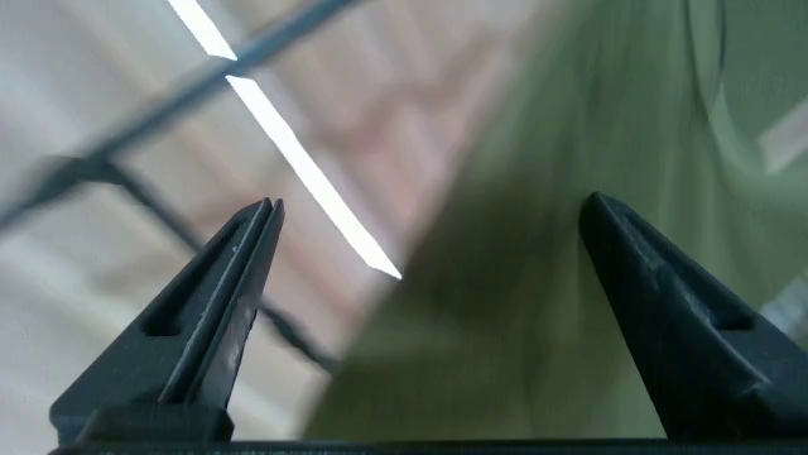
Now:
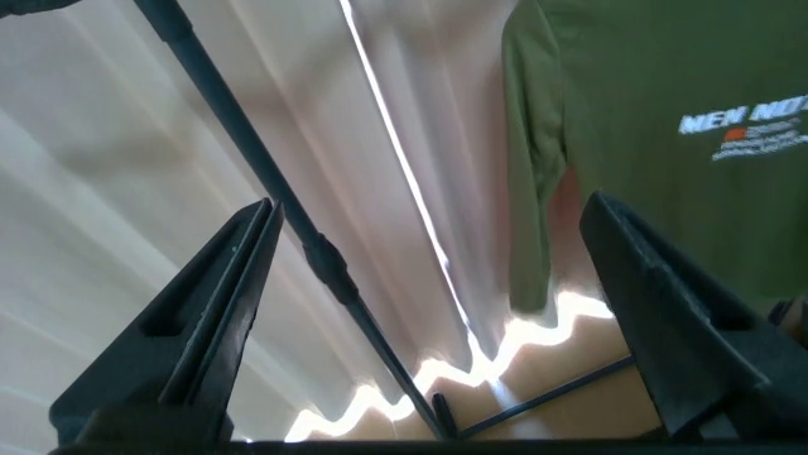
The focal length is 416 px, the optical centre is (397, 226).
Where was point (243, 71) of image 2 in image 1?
[212, 188]
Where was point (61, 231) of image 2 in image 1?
[88, 335]
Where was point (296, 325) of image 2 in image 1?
[297, 385]
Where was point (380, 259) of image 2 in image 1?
[360, 315]
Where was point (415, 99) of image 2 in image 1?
[348, 184]
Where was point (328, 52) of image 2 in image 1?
[273, 163]
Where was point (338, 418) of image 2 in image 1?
out of view
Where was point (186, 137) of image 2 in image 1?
[175, 245]
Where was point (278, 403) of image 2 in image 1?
out of view
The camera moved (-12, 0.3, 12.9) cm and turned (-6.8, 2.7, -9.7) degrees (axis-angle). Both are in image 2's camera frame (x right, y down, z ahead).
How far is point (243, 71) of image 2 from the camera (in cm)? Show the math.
Same point in image 1: (212, 188)
Lens distortion: small
Without the rotation = (212, 188) rotated by (6.8, -2.7, 9.7) degrees = (197, 102)
Shift in x = 197 - 243 = -46 px
Pixels from centre = 197 - 397 = -200 px
Depth = (focal length * move right - pixels from centre * move ahead) / shift = (416 * (-12) - (-200) * 12.9) / (-46) = (-4992 - (-2580)) / (-46) = -2412 / (-46) = 52.4 cm
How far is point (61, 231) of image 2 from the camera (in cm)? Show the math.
Same point in image 1: (88, 335)
Lens distortion: small
Without the rotation = (88, 335) rotated by (6.8, -2.7, 9.7) degrees = (52, 231)
Shift in x = 52 - 61 = -9 px, too small to triangulate
Estimated depth ~ 59.4 cm
